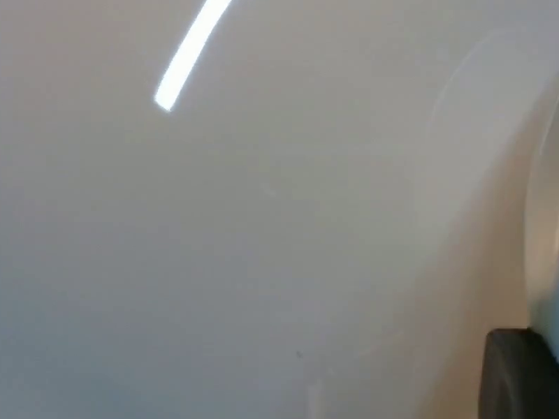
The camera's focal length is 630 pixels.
What's the range from the camera to the plate at pixel (216, 244)? Roughly is fine. 15cm
Please tell me the depth of pixel (8, 91) as seen from the camera. Roughly is fine. 14cm
Depth reading at pixel (467, 170)? Roughly is fine. 14cm
distance from the plate at pixel (216, 244) to pixel (8, 91)? Roughly is fine. 5cm
